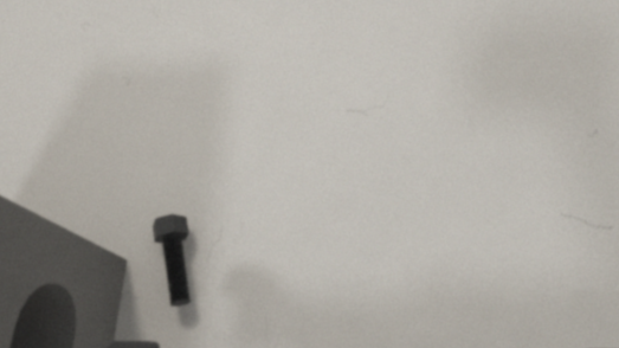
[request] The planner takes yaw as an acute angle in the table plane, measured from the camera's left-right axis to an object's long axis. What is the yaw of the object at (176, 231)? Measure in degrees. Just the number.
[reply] 77
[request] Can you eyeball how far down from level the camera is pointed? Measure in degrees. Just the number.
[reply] 66
